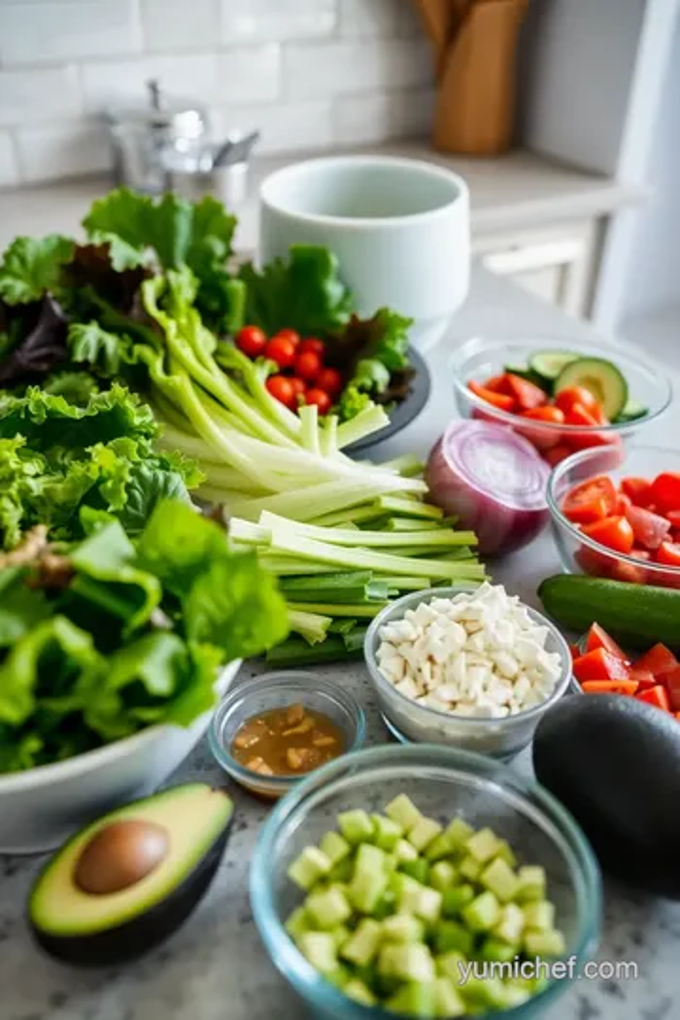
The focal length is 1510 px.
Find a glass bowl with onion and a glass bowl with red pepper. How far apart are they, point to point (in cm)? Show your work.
Glass bowl with onion: at (450, 722), depth ≈ 75.0 cm
Glass bowl with red pepper: at (558, 391), depth ≈ 101.7 cm
Gap in the image plane ≈ 20.6 cm
Depth gap = 101.7 - 75.0 = 26.7 cm
Total distance = √(gap in the image plane² + depth gap²) = √(20.6² + 26.7²) = 33.7 cm
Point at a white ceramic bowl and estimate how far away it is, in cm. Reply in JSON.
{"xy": [378, 231], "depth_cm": 99.3}
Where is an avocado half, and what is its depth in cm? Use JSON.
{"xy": [131, 877], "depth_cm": 67.0}
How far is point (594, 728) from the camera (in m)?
0.72
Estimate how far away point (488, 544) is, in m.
0.90
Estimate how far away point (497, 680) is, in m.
0.77
